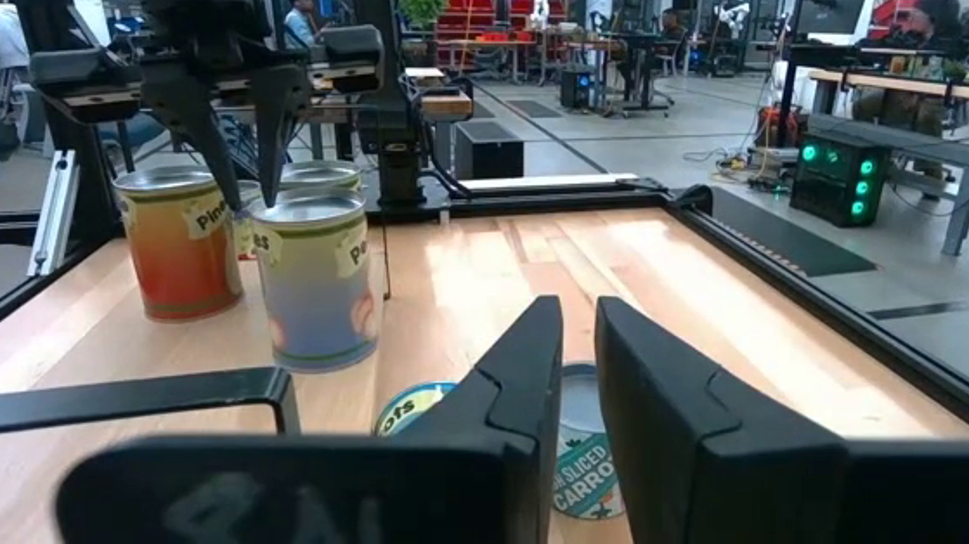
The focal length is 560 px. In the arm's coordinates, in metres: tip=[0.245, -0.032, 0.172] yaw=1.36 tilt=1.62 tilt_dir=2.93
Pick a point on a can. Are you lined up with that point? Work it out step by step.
Can: at (314, 274)
Where the gripper would land if it went straight down: below the picture
Error right in the picture ≈ -0.136 m
Error up in the picture ≈ 0.205 m
Picture right, in the arm's axes = (cos(yaw), sin(yaw)) = (cos(1.36), sin(1.36)) = (0.209, 0.978)
Picture up, in the arm's axes = (-sin(yaw), cos(yaw)) = (-0.978, 0.209)
Move = error right × picture right + error up × picture up = -0.136 × (0.209, 0.978) + 0.205 × (-0.978, 0.209) = (-0.229, -0.090) m
New position = tip + move = (0.245, -0.032) + (-0.229, -0.090) = (0.016, -0.122) m
Length of the move = √((-0.229)² + (-0.090)²) = 0.246 m
Lined up (within 0.02 m)? 0.246 ≥ 0.02, so no
